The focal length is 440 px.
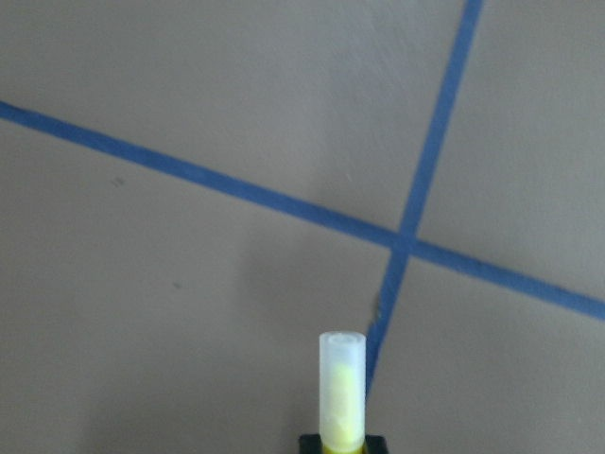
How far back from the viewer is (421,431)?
229 mm

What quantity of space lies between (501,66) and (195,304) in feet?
0.719

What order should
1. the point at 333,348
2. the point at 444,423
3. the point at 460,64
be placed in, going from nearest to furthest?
the point at 333,348 → the point at 444,423 → the point at 460,64

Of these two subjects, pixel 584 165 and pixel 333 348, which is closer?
pixel 333 348

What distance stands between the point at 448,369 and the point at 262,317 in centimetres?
10.3

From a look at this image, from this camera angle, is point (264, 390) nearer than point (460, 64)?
Yes

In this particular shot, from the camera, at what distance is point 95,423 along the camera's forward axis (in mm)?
228

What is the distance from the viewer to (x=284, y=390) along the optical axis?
0.231 m

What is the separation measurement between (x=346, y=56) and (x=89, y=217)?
0.560 feet

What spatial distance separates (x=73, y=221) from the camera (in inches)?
9.45

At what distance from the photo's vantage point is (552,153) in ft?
0.809

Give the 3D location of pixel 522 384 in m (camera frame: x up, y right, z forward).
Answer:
(-0.084, 0.116, 0.232)

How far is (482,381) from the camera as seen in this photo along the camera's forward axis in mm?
232

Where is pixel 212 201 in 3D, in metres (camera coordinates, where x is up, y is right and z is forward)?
(0.013, -0.051, 0.242)

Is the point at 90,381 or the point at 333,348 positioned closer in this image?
the point at 333,348

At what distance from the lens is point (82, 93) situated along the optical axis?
0.816ft

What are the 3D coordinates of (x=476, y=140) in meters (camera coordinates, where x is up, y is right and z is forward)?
(0.048, 0.098, 0.247)

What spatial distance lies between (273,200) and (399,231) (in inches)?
2.82

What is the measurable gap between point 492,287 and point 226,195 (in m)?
0.154

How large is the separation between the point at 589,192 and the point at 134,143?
256 millimetres

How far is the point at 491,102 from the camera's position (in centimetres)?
25.0

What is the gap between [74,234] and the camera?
239 millimetres

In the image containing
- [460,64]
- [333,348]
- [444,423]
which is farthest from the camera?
[460,64]
